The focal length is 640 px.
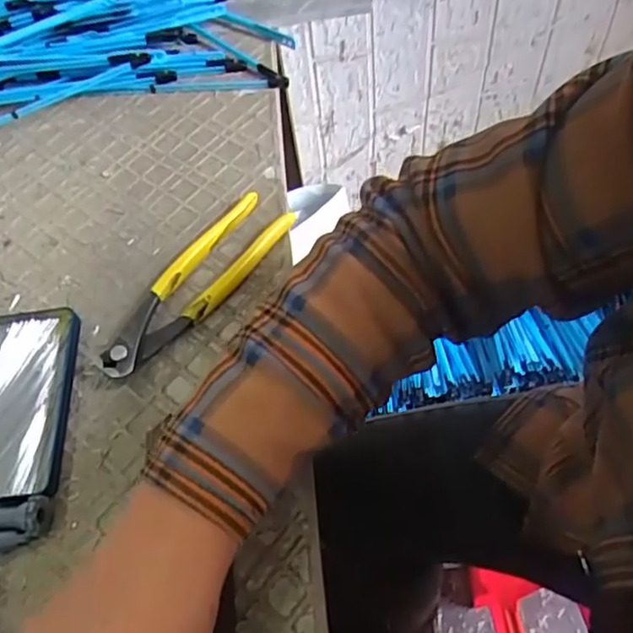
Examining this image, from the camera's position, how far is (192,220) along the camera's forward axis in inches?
18.64

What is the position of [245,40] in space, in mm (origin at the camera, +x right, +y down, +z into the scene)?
(-64, -246, 572)

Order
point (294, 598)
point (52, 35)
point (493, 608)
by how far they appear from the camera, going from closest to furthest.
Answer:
1. point (294, 598)
2. point (52, 35)
3. point (493, 608)

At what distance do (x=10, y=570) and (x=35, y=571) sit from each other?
1.5 cm

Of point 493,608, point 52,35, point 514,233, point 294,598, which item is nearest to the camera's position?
point 514,233

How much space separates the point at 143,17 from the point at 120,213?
203 mm

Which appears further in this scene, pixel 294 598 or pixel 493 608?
pixel 493 608

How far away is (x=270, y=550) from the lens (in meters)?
0.34

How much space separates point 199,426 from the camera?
0.28 meters

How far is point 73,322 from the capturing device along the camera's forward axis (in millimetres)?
433

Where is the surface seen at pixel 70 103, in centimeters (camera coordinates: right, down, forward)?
(-21.2, -18.4, 55.4)

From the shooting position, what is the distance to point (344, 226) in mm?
329

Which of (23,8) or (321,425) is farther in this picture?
(23,8)

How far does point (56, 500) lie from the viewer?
370 millimetres

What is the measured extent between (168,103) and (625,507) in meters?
0.46

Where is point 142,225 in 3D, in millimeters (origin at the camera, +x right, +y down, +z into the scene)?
(-129, -67, 476)

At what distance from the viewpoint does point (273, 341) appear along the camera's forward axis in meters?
0.30

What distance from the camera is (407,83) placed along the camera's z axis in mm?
866

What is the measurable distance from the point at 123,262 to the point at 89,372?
0.290ft

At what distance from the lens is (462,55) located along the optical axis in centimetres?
83.7

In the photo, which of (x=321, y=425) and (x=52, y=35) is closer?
(x=321, y=425)

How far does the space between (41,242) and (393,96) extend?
0.57 meters

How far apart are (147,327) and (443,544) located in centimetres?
33.6
